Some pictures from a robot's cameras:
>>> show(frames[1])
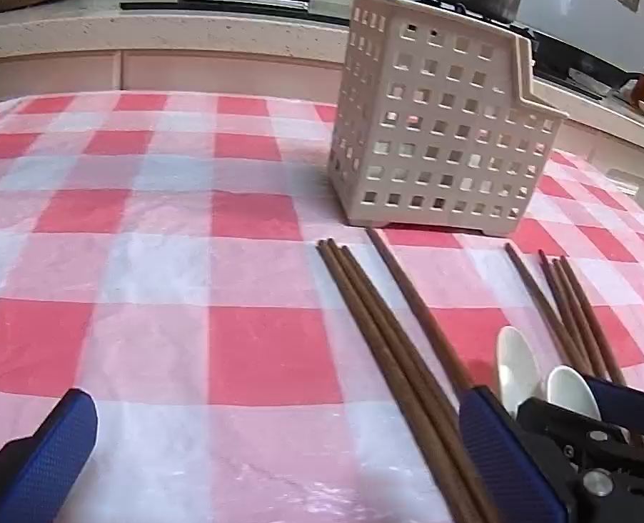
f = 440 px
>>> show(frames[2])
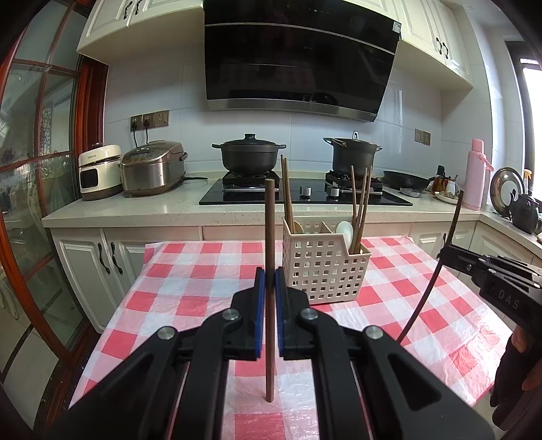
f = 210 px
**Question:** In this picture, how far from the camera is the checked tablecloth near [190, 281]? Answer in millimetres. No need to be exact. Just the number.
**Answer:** 417

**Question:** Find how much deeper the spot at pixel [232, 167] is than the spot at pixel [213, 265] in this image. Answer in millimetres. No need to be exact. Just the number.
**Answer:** 290

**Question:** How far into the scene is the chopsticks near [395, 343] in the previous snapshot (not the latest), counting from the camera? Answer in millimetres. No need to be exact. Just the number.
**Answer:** 207

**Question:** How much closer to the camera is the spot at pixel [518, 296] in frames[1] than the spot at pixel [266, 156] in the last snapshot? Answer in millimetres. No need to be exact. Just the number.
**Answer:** 495

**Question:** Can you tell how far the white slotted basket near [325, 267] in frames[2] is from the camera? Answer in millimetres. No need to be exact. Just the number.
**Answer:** 325

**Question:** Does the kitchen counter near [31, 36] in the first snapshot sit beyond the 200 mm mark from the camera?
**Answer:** Yes.

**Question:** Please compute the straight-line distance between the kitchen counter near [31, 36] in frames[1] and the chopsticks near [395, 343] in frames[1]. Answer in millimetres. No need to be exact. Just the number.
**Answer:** 492

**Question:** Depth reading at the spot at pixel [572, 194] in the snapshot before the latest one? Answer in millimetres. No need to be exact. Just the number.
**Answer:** 458

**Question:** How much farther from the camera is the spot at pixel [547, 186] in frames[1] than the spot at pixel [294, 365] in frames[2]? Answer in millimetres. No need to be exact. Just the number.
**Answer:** 217

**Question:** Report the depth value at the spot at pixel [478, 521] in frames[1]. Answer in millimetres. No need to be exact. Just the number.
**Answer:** 137

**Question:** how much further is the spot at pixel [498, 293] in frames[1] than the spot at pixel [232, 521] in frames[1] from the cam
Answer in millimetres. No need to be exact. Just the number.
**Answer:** 136

